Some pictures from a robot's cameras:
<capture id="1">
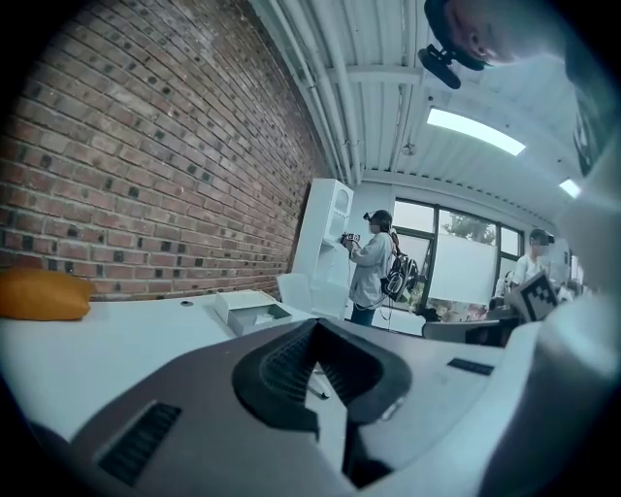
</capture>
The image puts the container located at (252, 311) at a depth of 0.59 meters.
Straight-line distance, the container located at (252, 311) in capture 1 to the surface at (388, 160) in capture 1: 2.95 meters.
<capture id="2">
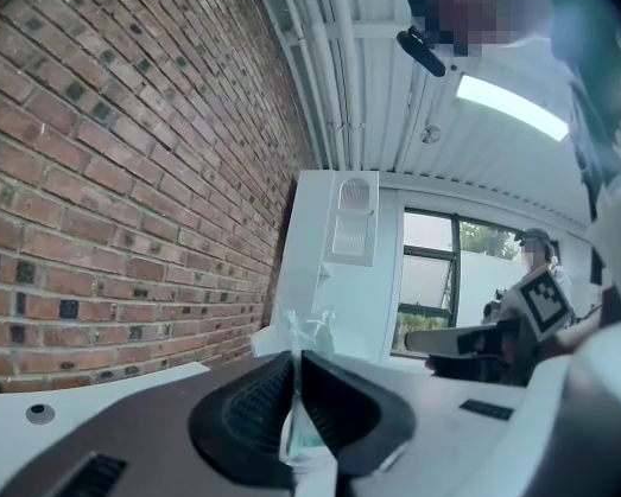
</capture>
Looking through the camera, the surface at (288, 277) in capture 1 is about 1.11 meters away.
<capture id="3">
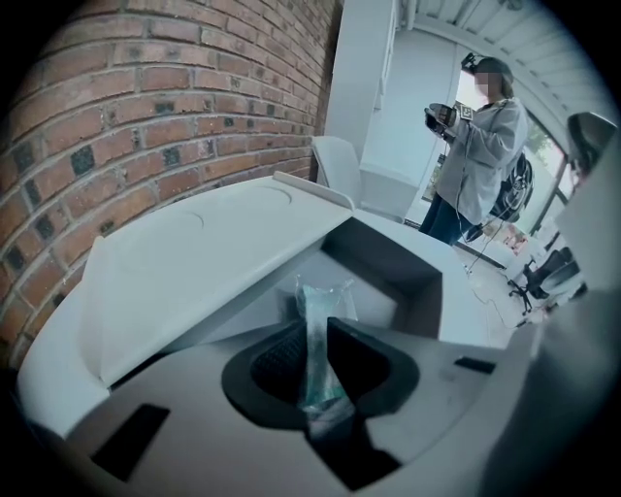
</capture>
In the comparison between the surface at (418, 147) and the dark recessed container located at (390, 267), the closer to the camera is the dark recessed container located at (390, 267).
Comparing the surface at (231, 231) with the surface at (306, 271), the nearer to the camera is the surface at (231, 231).
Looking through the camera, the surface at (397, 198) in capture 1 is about 2.62 meters away.
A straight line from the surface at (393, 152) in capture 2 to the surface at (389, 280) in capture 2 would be 1.68 meters long.
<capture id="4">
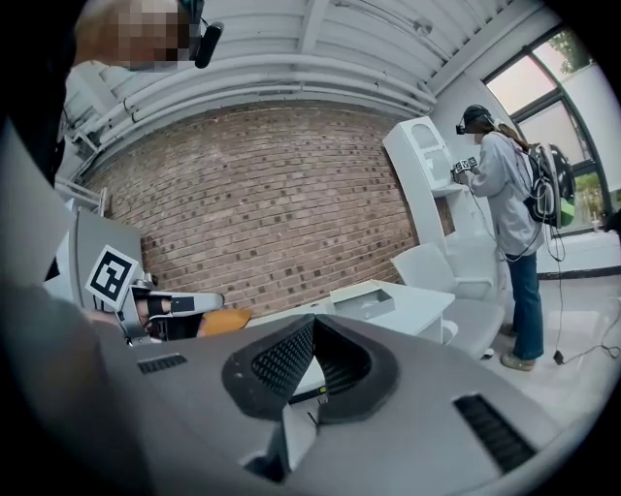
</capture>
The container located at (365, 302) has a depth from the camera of 0.66 meters.
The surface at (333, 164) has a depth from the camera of 1.10 meters.
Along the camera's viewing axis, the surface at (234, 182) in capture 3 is 0.42 meters out.
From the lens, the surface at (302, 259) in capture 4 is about 0.97 meters away.
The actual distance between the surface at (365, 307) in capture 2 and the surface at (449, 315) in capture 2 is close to 1.34 meters.
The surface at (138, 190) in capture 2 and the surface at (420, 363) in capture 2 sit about 3.03 meters from each other.
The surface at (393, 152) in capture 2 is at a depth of 2.18 meters.
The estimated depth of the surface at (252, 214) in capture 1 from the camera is 0.94 meters.
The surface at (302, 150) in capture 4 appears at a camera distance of 1.06 meters.
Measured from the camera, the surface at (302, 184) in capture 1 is 1.52 meters away.
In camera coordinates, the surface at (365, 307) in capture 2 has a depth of 2.16 meters.
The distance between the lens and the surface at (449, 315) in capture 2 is 2.19 meters.
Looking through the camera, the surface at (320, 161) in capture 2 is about 2.09 meters away.
